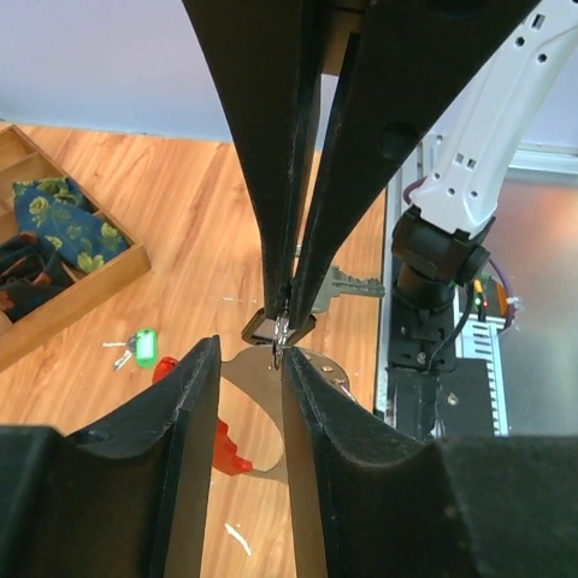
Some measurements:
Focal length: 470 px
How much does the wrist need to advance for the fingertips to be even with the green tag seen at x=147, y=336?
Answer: 22.3 centimetres.
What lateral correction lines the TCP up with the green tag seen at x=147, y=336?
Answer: Left by 12.1 centimetres.
